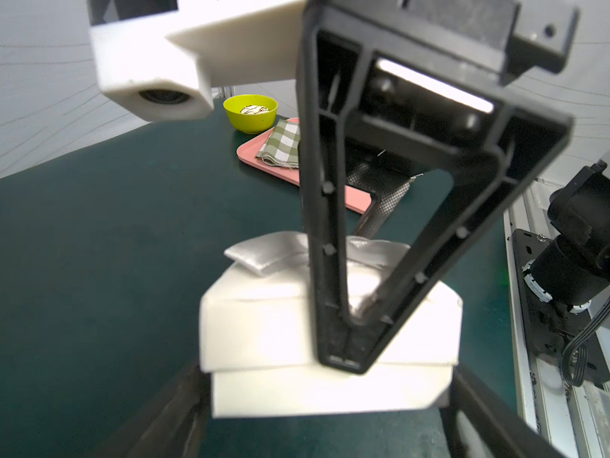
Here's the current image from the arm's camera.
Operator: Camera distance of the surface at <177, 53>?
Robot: 0.069 m
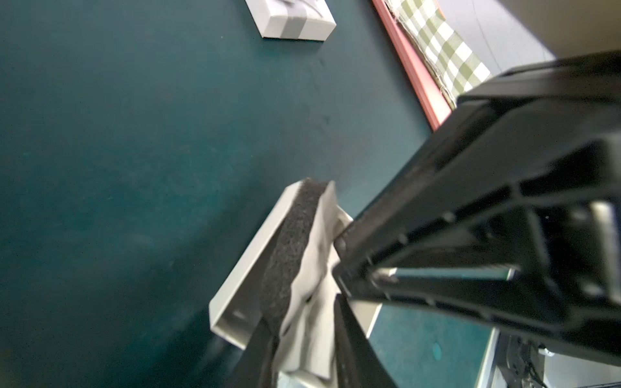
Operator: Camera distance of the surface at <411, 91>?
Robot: 0.291 m
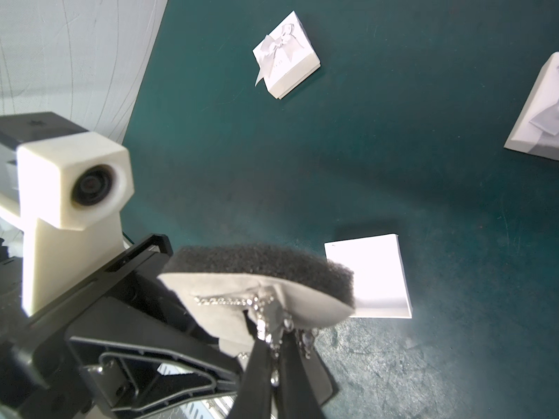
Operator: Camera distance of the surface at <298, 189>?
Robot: 0.320 m
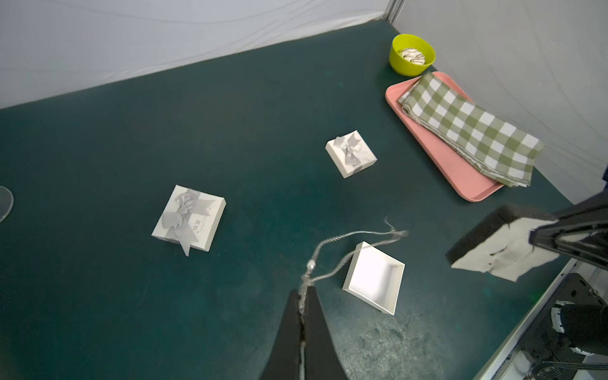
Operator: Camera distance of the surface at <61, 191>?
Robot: 0.331 m
